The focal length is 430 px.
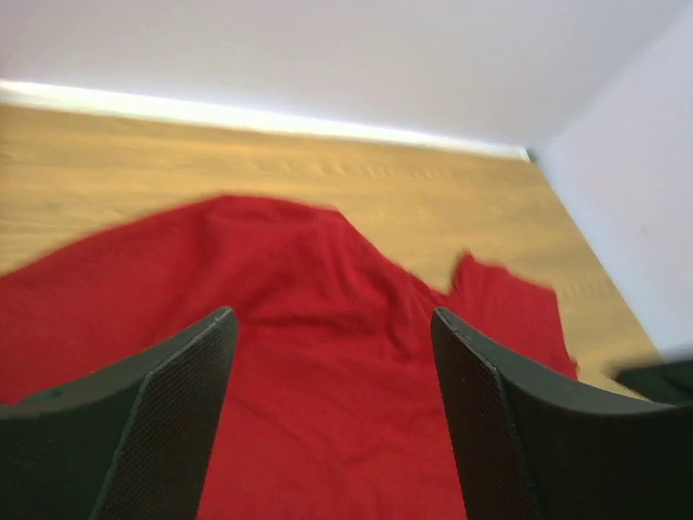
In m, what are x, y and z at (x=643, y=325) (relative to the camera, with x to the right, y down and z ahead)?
(0.513, 0.105, 0.730)

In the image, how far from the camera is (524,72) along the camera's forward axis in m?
0.671

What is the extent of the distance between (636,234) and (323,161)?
1.860ft

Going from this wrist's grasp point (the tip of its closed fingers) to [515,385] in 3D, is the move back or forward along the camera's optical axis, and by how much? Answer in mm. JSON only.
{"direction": "back", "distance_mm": 68}

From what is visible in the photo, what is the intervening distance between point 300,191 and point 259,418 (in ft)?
0.939

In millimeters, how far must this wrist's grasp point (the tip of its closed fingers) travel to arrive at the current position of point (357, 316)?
323

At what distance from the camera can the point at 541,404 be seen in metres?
0.067

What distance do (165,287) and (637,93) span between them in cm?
80.7

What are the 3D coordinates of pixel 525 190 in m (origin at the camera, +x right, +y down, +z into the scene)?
(0.324, -0.138, 0.775)

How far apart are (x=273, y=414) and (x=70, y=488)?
12.99 inches

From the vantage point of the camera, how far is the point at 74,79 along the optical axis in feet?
1.560

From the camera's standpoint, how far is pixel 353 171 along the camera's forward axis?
60.6cm

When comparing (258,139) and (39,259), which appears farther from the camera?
(258,139)

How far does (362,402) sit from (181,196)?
29.2 centimetres

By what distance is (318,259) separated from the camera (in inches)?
19.30

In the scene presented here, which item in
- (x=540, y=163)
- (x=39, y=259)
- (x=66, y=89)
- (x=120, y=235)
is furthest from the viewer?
(x=540, y=163)

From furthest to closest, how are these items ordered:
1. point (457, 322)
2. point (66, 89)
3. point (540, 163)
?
point (540, 163), point (66, 89), point (457, 322)

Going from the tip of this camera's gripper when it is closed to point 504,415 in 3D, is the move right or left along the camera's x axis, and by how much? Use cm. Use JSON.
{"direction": "right", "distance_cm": 3.7}

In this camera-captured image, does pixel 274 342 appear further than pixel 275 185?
No

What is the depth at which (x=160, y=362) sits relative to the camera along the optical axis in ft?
0.314

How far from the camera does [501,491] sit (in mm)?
84

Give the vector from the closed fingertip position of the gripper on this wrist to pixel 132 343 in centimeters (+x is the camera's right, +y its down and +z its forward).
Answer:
(-18.0, 4.9, 21.2)

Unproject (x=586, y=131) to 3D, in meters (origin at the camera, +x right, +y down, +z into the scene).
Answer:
(0.453, -0.255, 0.803)

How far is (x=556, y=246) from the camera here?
714 millimetres

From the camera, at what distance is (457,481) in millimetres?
415

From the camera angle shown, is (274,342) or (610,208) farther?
(610,208)

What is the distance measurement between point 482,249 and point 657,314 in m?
0.354
